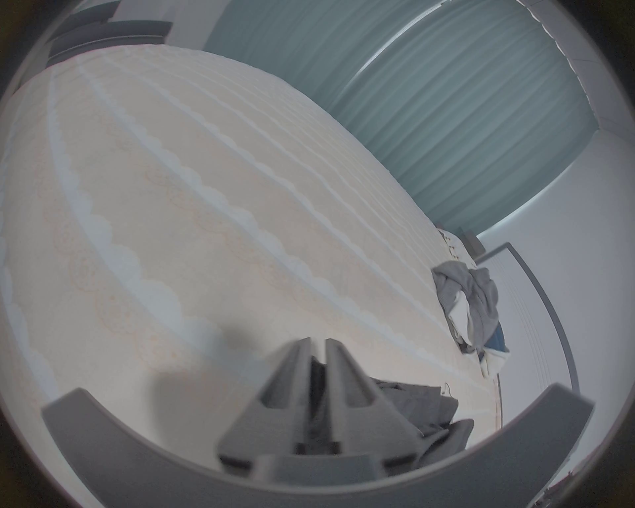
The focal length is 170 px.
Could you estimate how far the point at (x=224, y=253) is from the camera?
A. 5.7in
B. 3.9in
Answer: B. 3.9in
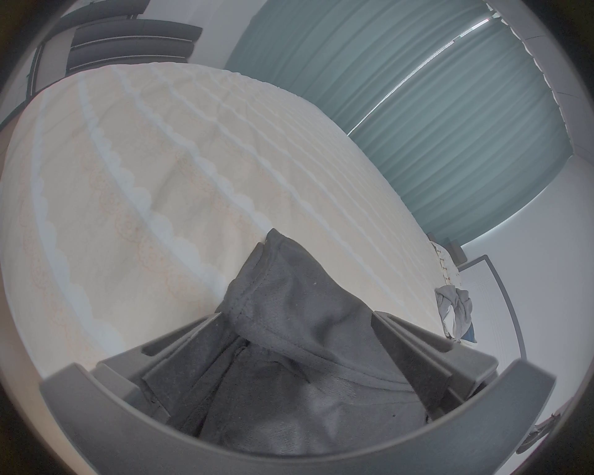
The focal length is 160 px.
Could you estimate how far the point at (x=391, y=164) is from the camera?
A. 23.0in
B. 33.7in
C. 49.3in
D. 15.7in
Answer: C. 49.3in
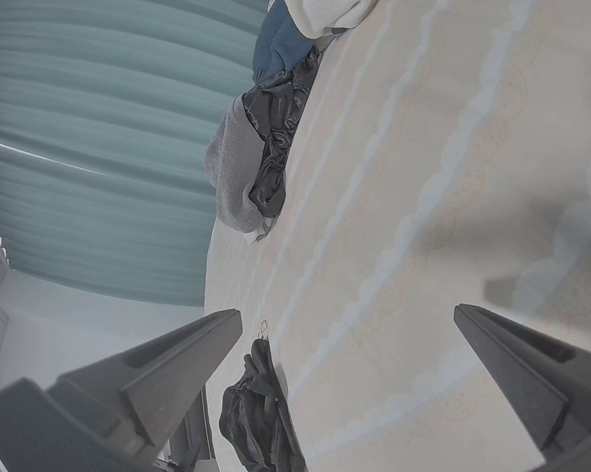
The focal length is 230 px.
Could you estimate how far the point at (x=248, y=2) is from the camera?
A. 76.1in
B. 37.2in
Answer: B. 37.2in
